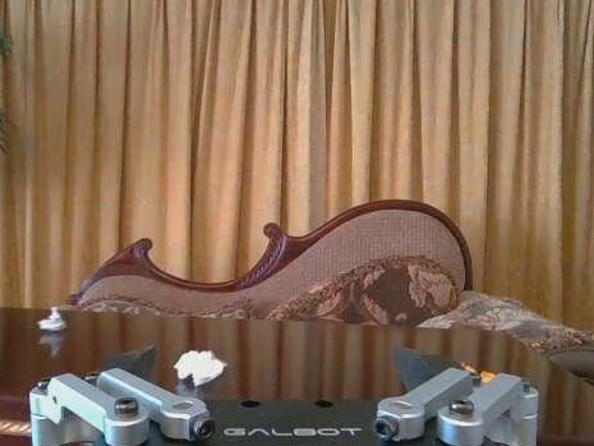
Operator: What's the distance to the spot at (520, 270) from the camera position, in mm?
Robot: 2647 mm
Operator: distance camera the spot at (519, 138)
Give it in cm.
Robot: 264.6 cm
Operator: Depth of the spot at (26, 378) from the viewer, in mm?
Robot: 563 mm
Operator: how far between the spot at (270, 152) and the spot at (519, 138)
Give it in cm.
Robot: 126.3 cm
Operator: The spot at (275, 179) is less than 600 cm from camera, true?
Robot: yes
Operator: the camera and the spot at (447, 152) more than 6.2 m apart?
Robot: no
